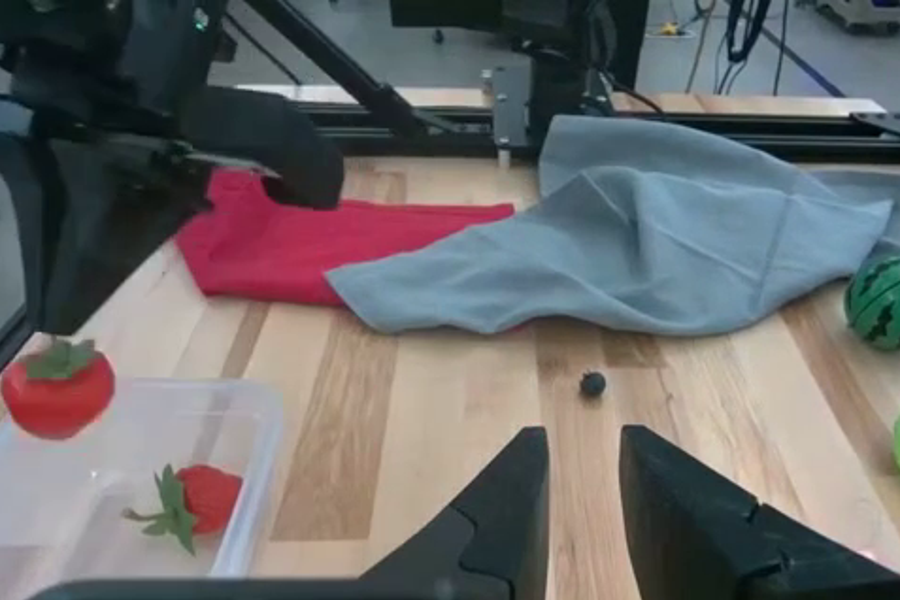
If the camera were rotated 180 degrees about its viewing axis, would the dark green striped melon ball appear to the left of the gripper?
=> Yes.
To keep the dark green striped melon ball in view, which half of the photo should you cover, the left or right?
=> Left.
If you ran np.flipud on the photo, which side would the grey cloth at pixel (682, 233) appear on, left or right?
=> Right.
